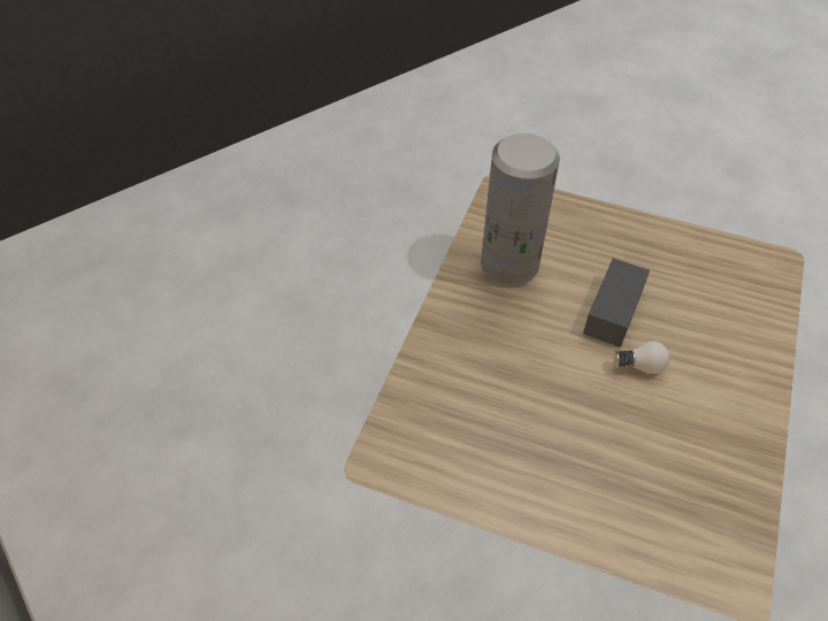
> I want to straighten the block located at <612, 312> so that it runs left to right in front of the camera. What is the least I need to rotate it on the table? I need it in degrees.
65°
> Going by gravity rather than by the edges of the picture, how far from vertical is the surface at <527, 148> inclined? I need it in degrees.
90°
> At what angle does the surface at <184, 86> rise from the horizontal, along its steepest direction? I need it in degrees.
90°
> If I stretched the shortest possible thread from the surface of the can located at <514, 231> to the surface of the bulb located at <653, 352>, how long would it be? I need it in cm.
10.4 cm
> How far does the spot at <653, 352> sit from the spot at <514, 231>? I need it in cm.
14.8 cm
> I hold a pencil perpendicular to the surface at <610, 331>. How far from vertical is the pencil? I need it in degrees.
90°
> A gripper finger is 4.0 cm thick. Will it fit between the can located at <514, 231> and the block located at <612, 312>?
yes
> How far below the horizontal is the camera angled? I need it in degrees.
51°
